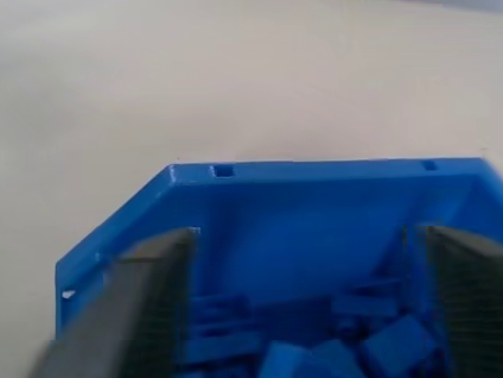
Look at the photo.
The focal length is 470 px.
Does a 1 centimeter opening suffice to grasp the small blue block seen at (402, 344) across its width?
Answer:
no
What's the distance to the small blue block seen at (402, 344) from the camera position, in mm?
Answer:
The depth is 208 millimeters.
